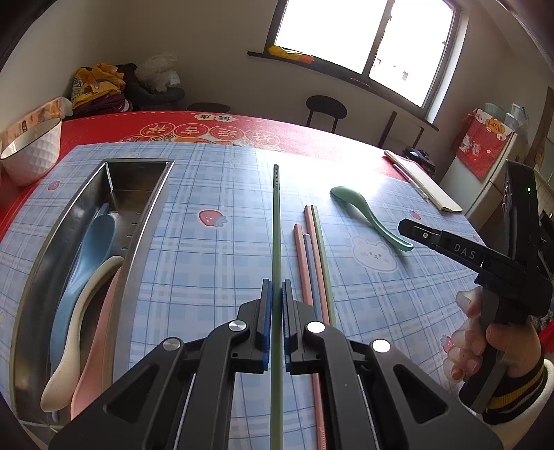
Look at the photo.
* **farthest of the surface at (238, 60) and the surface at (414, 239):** surface at (238, 60)
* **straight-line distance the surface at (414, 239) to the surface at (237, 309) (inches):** 7.0
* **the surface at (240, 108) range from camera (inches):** 41.9
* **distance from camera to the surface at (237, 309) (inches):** 6.0
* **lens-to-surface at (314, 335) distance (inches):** 2.9
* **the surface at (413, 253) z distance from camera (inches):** 10.1
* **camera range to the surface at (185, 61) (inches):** 31.4
